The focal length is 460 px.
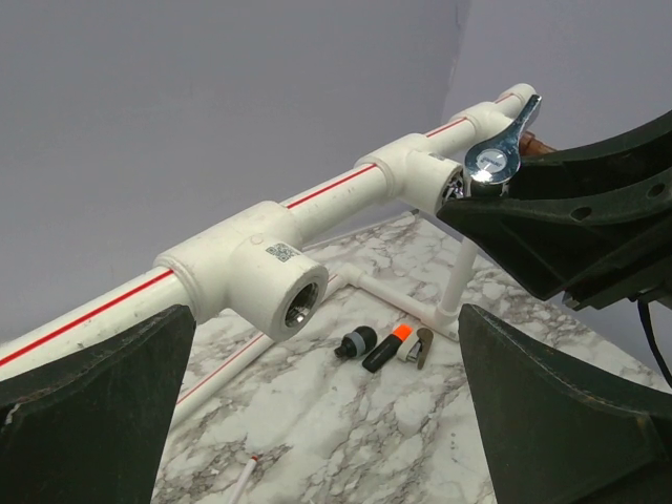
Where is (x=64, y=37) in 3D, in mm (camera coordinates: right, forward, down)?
(-284, 480, -225)

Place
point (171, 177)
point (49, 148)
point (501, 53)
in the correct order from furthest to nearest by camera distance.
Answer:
point (501, 53)
point (171, 177)
point (49, 148)

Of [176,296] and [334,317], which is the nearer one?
[176,296]

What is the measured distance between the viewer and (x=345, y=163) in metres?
0.847

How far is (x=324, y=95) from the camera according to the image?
0.732 metres

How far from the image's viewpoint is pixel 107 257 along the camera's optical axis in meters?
0.652

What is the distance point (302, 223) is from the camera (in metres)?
0.221

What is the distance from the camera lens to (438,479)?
0.527 meters

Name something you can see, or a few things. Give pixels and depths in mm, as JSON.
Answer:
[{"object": "white tee socket", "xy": [414, 173], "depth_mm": 288}]

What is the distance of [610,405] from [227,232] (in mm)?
157

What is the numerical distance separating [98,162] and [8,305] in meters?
0.227

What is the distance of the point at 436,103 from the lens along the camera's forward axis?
917 mm

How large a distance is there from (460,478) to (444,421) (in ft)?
0.253

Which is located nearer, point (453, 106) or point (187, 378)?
point (187, 378)

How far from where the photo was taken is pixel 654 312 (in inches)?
28.64

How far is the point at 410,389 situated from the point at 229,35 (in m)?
0.529

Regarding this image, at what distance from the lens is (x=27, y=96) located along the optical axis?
489 millimetres

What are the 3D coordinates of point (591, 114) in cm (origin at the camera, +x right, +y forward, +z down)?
(41.0, 71.6, -22.0)
